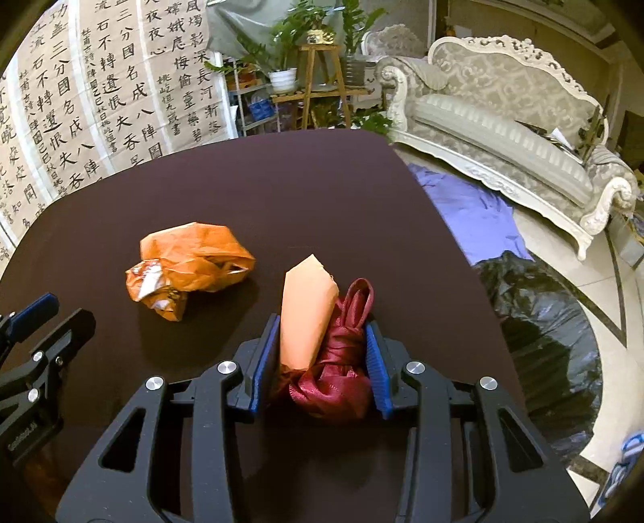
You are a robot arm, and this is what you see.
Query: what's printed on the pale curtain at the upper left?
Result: rows of black east asian characters
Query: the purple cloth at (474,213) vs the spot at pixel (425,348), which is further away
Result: purple cloth at (474,213)
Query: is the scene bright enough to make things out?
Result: yes, it's well lit and the things on the table are easy to see.
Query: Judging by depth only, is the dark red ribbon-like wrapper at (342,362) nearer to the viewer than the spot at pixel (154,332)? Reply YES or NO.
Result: YES
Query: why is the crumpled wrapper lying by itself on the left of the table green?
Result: it's actually orange, not green.
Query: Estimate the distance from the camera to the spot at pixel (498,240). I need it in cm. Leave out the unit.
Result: 101.0
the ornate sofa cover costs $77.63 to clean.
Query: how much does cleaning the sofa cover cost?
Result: it costs $77.63.
